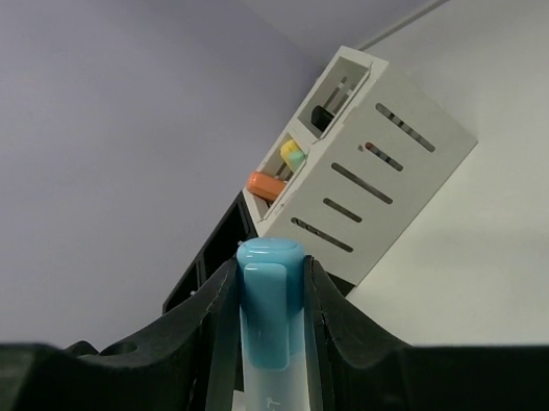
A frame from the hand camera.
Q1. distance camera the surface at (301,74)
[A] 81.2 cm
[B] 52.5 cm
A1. [A] 81.2 cm

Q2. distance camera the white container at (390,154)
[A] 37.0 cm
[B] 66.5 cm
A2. [A] 37.0 cm

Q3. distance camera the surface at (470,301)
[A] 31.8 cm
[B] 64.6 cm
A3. [A] 31.8 cm

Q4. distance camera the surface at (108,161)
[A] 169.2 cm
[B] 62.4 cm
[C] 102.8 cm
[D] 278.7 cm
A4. [B] 62.4 cm

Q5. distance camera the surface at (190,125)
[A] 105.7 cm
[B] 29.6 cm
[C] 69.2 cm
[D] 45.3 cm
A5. [C] 69.2 cm

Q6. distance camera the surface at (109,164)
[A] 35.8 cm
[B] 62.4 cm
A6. [B] 62.4 cm

